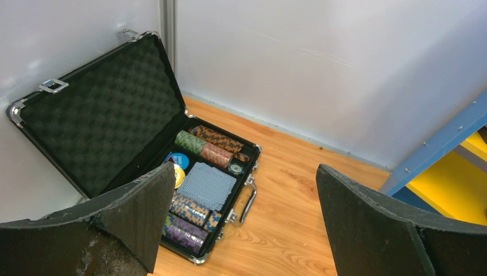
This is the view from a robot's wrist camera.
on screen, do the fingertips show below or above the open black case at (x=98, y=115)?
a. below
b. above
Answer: a. below
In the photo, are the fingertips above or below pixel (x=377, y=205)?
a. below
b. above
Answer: b. above
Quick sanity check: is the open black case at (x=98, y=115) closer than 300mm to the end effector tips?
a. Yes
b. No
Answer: b. No
